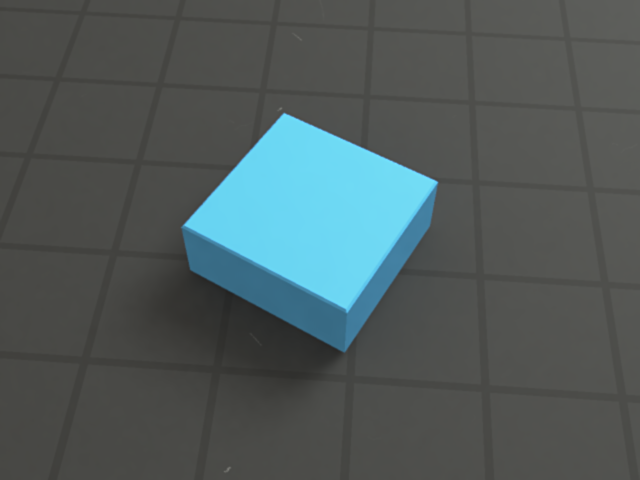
Operator: How much is the distance from the box at [310, 229] to the surface at [321, 301]?
Robot: 2.8 centimeters
Operator: Could you estimate how much farther the surface at [247, 144] is from the camera than the box at [310, 229]?
A. 11.4 centimeters B. 6.0 centimeters
Robot: B
Operator: How far back from the lens is the surface at [59, 435]?
A. 26.7 centimeters B. 38.1 centimeters
Robot: A
